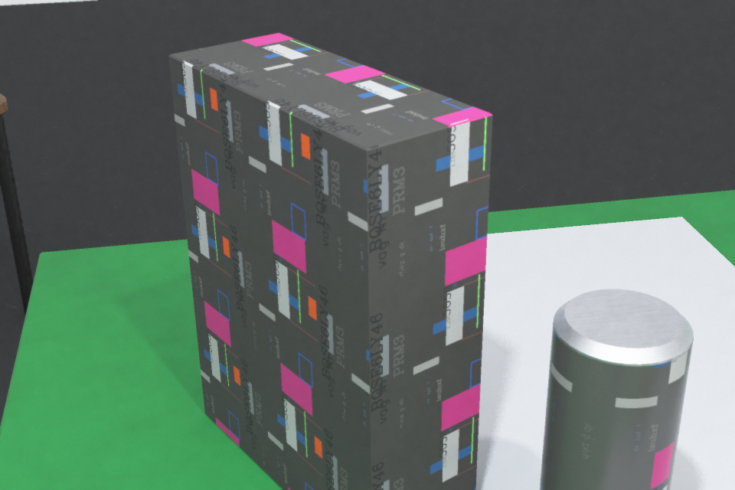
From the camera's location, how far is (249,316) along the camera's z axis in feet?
1.581

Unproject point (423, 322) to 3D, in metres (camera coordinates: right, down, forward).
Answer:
(0.023, 0.032, 0.414)

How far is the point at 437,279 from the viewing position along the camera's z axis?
1.346 feet

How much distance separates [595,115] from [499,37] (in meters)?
0.921

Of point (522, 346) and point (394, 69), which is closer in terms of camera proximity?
point (522, 346)

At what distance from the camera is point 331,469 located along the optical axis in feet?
1.500

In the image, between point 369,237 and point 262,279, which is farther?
point 262,279

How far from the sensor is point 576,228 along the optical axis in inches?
30.33

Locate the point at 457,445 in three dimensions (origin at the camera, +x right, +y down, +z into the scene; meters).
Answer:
(0.040, 0.090, 0.458)

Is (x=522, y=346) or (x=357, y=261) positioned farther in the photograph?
(x=522, y=346)

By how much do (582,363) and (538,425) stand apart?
181mm

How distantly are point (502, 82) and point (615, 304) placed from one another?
312.4 cm

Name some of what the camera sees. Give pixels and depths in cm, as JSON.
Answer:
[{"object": "box", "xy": [334, 263], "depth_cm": 40.4}]

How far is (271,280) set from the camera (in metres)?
0.453

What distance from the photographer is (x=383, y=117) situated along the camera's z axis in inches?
15.45

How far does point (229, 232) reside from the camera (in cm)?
47.4

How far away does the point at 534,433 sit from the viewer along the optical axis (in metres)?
0.546

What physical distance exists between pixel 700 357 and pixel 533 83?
2910 mm
